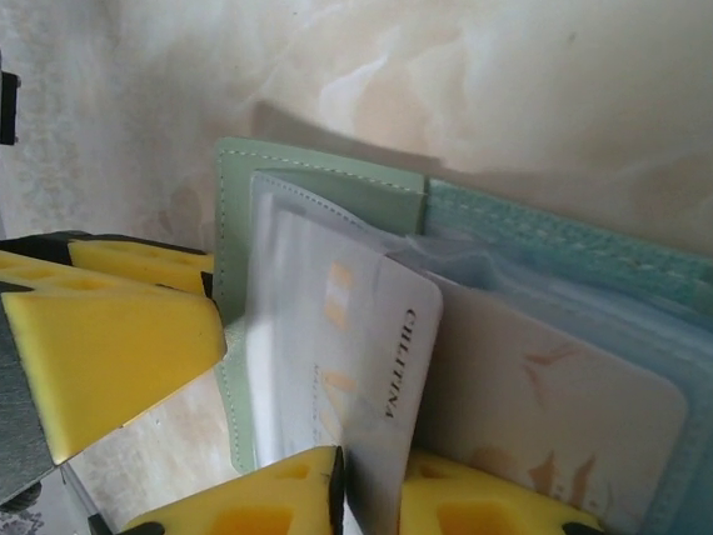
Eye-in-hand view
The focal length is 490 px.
Estimate, in the real 3D scene, the distance from the pale card at (x=562, y=406) to point (x=197, y=468).
1: 0.12 meters 2: 0.20 meters 3: 0.08 meters 4: 0.05 meters

2

What's the z-distance of the pale card at (x=562, y=406) from the camera?
1: 0.02 meters 2: 0.06 meters 3: 0.04 meters 4: 0.11 meters

2

distance camera point (x=400, y=88)
1: 0.25 meters 2: 0.09 meters 3: 0.05 meters 4: 0.15 meters

2

Between point (x=10, y=165) and the white credit card at (x=380, y=356), what's closest to the camera?
1: the white credit card at (x=380, y=356) 2: point (x=10, y=165)

1

Need depth of point (x=178, y=354) from the camera.
1: 0.06 meters 2: 0.11 meters 3: 0.02 meters 4: 0.03 meters

2

Depth estimate for point (x=171, y=478), please.
1: 0.46 meters 2: 0.26 meters

2

Measure the straight-line distance from the white credit card at (x=380, y=356) to point (x=400, y=88).
1: 0.05 meters 2: 0.10 meters

1

